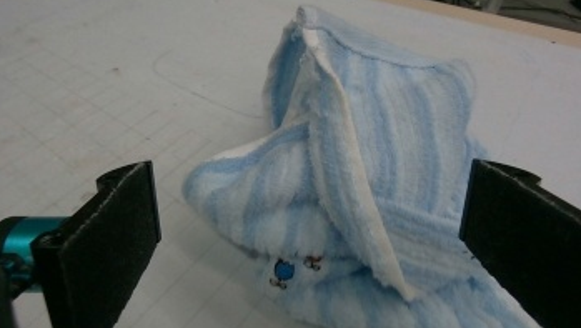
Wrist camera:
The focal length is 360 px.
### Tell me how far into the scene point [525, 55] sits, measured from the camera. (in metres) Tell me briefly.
Estimated at 0.31 metres.

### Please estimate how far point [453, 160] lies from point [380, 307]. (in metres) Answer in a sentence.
They're about 0.07 metres apart.

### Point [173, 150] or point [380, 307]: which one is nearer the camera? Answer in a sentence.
Pretty sure it's point [380, 307].

